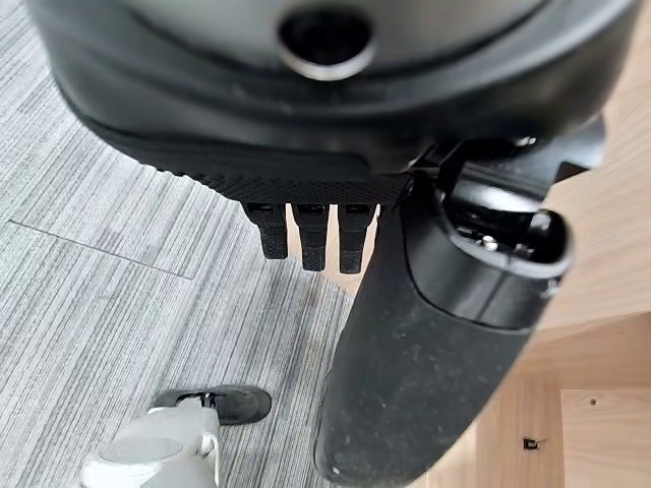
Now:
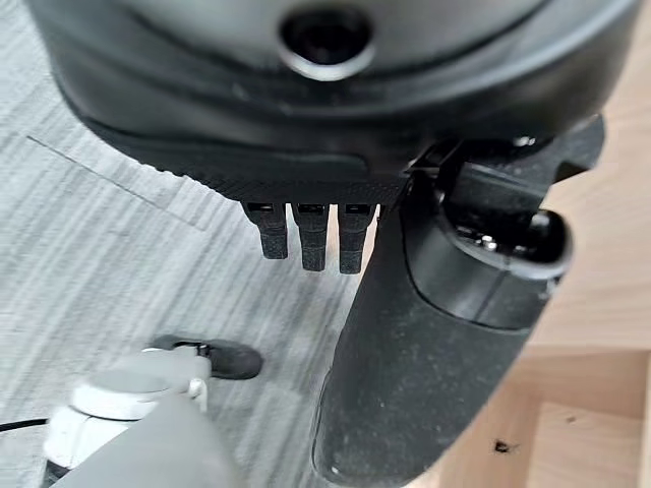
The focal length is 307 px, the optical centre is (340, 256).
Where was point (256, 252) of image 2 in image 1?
[248, 290]
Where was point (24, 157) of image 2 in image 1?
[8, 240]
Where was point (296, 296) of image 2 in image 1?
[294, 327]
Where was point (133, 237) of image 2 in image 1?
[124, 298]
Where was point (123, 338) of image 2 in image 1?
[125, 401]
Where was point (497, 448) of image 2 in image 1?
[527, 446]
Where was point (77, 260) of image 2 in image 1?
[71, 331]
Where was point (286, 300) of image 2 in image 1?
[284, 333]
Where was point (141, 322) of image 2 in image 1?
[142, 382]
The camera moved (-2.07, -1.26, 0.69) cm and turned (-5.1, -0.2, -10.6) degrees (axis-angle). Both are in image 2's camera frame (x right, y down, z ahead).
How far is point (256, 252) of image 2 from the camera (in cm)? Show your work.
Match in image 1: (248, 290)
Lens distortion: small
Without the rotation = (248, 290) rotated by (5.1, 0.2, 10.6) degrees = (247, 245)
Disparity in x = 247 - 256 = -9 px, too small to triangulate
Estimated depth: about 60.2 cm
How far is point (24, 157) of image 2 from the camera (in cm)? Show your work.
Match in image 1: (8, 240)
Lens distortion: small
Without the rotation = (8, 240) rotated by (5.1, 0.2, 10.6) degrees = (16, 151)
Disparity in x = 16 - 24 = -8 px, too small to triangulate
Estimated depth: about 49.7 cm
